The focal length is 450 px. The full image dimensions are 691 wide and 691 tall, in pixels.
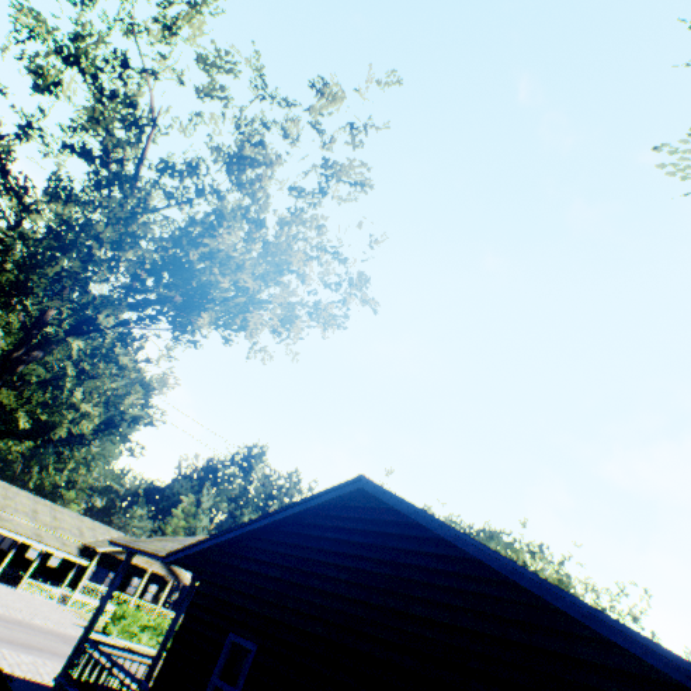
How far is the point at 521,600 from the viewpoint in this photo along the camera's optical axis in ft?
20.6

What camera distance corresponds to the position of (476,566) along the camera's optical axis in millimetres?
6999

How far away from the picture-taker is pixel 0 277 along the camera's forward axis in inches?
474

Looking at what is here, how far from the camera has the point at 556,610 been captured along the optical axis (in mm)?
5927

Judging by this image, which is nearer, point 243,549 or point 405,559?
point 405,559

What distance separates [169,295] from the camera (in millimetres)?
19080

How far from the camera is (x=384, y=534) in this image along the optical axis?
338 inches

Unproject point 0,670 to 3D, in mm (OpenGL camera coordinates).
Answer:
(-11653, -10993, -16523)

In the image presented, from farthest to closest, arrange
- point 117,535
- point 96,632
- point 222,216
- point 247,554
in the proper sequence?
1. point 117,535
2. point 96,632
3. point 222,216
4. point 247,554

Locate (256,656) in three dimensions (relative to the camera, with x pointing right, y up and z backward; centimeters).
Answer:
(-166, -588, -897)

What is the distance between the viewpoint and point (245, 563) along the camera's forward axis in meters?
10.8

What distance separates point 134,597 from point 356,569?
4370 centimetres

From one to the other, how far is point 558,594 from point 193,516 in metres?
76.8

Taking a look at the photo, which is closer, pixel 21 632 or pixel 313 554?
pixel 313 554

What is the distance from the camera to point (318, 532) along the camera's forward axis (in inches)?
386

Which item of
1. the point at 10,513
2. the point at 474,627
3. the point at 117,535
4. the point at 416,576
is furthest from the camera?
the point at 117,535

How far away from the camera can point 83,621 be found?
35060mm

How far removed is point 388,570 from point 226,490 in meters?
78.9

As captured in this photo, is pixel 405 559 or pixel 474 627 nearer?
pixel 474 627

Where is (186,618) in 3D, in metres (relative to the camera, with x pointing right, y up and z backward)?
(-3.70, -6.38, -11.13)

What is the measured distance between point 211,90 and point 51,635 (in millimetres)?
28393

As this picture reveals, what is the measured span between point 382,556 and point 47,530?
45.7 meters

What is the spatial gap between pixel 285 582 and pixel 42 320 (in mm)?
10759
